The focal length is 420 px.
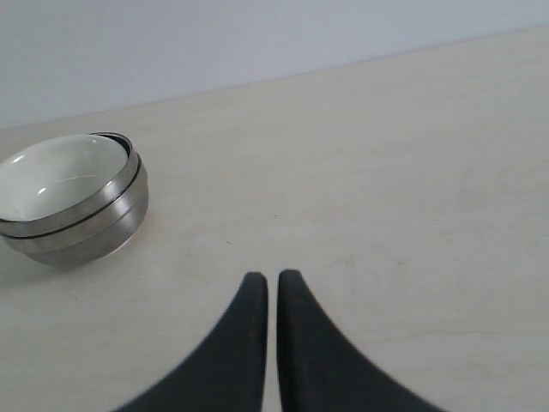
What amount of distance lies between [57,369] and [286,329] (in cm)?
30.3

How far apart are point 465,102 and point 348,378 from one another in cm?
49.0

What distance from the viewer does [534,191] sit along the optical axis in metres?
0.358

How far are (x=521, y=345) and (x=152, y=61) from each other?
1.952ft

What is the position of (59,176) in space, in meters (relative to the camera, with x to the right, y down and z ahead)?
(-0.223, -0.013, 0.445)

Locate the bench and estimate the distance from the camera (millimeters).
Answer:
(412, 172), 413 millimeters

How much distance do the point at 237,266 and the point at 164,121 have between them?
1.118 ft

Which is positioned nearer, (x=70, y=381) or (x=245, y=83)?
(x=70, y=381)

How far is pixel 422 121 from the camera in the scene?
1.576ft

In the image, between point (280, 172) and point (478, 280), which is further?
point (280, 172)

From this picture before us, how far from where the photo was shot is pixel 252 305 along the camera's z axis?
0.308ft

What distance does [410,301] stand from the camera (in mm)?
301

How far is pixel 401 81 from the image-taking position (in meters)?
0.567

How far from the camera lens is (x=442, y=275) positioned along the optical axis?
312mm

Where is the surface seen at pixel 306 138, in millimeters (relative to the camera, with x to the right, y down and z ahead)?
(40, -60, 506)

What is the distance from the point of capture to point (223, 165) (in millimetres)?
497

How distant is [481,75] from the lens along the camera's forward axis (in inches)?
21.03

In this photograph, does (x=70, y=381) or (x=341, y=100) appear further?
(x=341, y=100)
